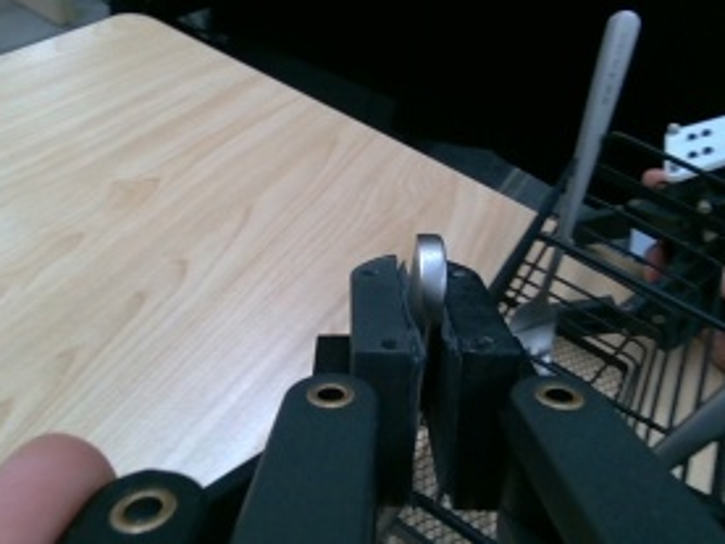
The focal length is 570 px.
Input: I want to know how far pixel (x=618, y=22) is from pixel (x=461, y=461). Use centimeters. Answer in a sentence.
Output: The distance is about 22.0 centimetres.
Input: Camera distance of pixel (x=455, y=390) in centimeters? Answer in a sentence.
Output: Pixel (x=455, y=390) sits about 8.2 centimetres away.
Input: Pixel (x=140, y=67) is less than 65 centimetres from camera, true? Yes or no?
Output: Yes.
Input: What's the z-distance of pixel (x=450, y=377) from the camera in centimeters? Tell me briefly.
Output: Roughly 8.3 centimetres.
